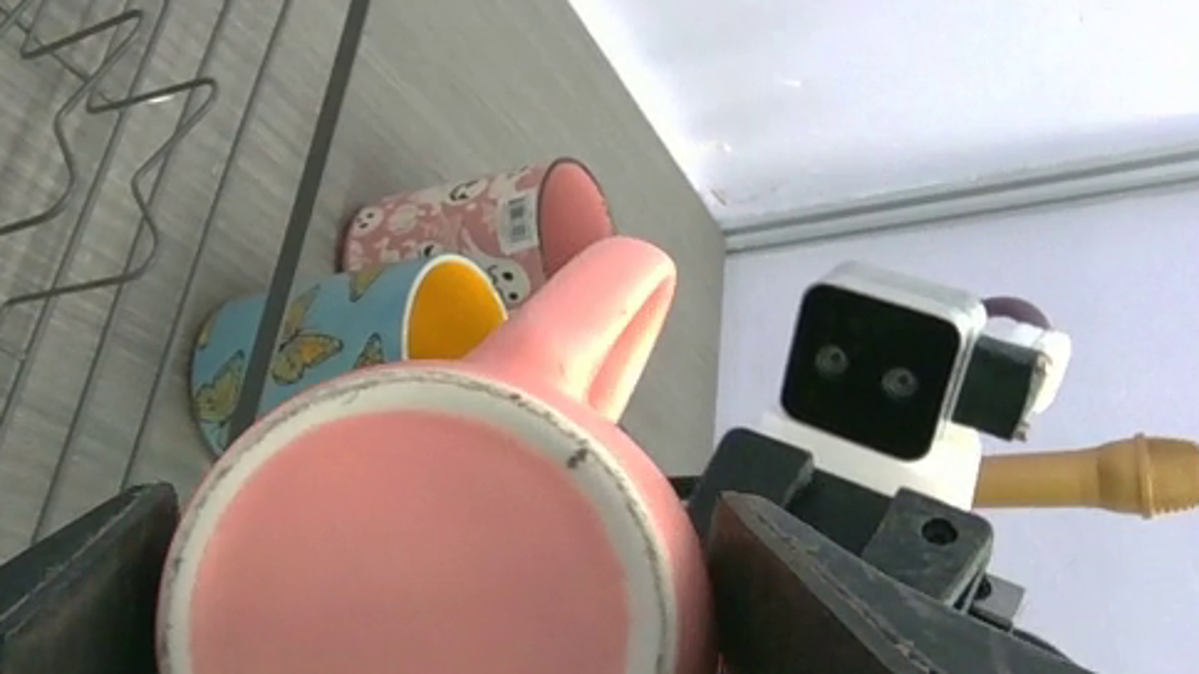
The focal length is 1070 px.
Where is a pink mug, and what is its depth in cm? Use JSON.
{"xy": [439, 667], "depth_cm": 11.9}
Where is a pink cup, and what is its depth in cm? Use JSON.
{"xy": [521, 221], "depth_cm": 48.4}
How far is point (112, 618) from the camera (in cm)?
11.9
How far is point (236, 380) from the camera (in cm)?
43.4
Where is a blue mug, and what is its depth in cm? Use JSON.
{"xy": [375, 315], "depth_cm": 39.9}
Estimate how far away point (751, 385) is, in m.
1.033
